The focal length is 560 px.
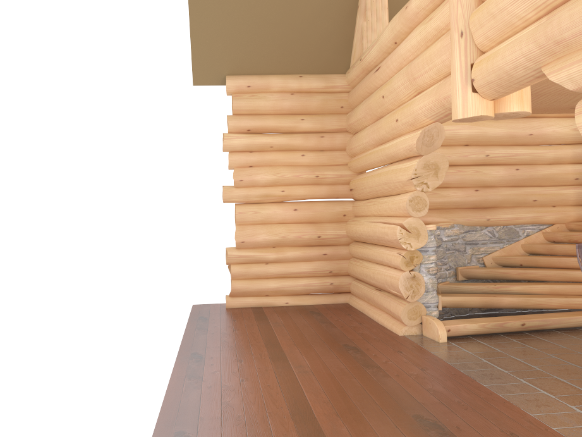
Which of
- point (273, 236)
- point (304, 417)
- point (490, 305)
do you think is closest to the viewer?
point (304, 417)

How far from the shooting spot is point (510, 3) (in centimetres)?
470

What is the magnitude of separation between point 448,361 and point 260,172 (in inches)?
212

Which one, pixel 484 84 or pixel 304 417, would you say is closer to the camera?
pixel 304 417

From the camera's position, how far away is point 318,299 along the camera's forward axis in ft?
35.2

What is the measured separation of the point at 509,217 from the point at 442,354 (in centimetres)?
350

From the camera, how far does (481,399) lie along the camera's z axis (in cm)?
506

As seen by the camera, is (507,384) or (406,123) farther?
(406,123)

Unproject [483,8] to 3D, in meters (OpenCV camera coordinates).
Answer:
(1.75, -1.92, 5.13)

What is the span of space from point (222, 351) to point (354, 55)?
242 inches

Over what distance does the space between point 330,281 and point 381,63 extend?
422cm

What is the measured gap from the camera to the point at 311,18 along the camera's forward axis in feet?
32.8

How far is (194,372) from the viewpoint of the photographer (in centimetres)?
615

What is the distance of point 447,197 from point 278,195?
125 inches

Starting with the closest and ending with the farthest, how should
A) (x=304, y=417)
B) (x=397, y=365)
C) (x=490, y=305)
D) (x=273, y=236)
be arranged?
(x=304, y=417) → (x=397, y=365) → (x=490, y=305) → (x=273, y=236)

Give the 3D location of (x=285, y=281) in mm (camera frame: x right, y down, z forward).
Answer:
(-97, 1188, 10668)

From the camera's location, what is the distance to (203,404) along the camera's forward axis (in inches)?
200

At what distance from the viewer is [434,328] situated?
7.41m

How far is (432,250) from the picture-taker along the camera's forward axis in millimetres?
7862

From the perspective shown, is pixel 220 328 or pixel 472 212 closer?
pixel 220 328

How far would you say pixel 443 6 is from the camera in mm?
6161

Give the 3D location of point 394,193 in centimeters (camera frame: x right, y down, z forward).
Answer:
(157, -37, 851)

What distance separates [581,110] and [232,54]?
753cm
